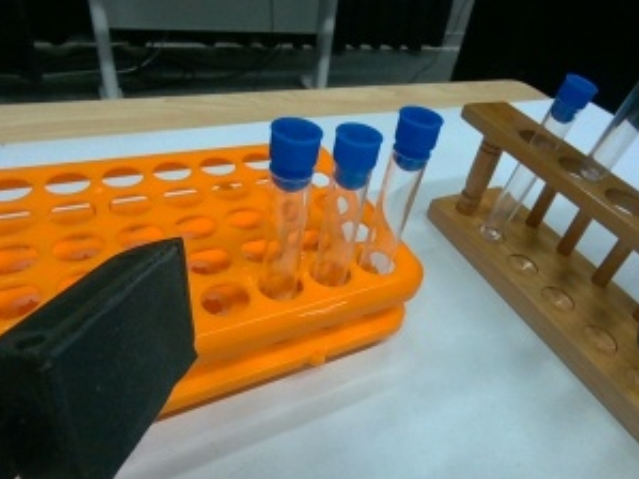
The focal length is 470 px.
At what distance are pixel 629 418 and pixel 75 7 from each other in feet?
7.288

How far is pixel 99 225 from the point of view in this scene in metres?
0.205

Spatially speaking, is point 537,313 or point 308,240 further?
point 537,313

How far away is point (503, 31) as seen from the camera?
132.3cm

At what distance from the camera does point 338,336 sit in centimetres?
20.5

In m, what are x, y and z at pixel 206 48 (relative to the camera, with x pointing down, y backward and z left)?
(-0.847, -2.117, 0.494)

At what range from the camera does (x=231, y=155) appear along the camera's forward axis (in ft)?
0.848

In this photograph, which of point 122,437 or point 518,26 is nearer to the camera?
point 122,437

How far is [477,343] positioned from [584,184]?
97 mm

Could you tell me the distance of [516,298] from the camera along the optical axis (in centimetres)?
25.8

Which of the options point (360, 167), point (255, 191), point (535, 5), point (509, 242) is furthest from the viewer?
point (535, 5)

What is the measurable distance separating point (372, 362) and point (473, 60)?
1475 millimetres

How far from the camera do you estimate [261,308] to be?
0.592 feet

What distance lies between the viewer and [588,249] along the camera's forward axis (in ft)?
1.032

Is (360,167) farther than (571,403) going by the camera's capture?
No

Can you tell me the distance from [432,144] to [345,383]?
116mm

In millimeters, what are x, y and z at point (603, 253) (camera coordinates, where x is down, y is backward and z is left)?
(10, -314, -205)

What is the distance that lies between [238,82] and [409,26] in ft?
3.593

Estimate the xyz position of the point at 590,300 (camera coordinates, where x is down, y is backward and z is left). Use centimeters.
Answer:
(3.6, -25.3, -15.8)

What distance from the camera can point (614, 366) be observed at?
0.716 feet

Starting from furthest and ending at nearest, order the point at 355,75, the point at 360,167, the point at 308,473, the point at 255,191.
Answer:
the point at 355,75, the point at 255,191, the point at 308,473, the point at 360,167

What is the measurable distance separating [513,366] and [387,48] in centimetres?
253.1

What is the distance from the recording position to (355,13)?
228.3 centimetres
